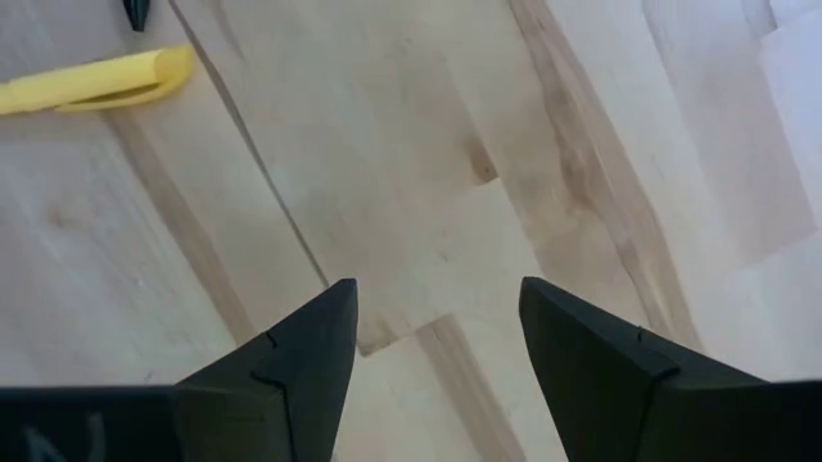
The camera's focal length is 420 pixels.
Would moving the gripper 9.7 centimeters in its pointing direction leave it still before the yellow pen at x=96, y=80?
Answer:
no
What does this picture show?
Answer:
A dark gripper is above a pale wooden surface, with a yellow pen at the upper left and a small dark tip at the top edge.
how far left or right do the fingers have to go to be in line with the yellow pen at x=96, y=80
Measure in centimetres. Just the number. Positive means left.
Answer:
12
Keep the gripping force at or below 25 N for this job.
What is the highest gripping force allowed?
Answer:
The highest gripping force allowed is 25 N.
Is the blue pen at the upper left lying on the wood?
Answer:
Yes, but it's yellow, not blue.
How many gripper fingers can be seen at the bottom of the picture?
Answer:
There are two gripper fingers.
